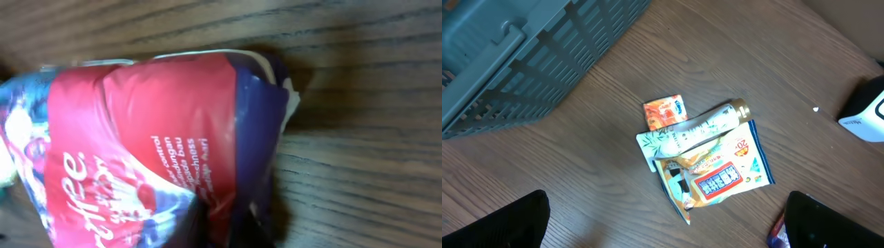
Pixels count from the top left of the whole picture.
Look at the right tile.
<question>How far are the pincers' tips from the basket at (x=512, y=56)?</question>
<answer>18.7 cm.</answer>
